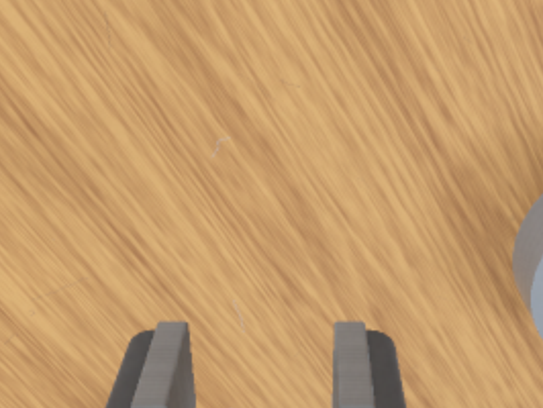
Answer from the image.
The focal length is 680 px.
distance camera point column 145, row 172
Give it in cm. 19.3 cm
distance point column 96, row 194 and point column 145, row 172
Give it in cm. 1.6 cm
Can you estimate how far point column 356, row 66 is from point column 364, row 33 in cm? 0.9 cm
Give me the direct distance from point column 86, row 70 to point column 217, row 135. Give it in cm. 3.8 cm
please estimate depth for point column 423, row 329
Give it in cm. 21.4 cm
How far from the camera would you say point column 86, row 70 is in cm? 18.0 cm
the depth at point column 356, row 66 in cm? 17.5 cm
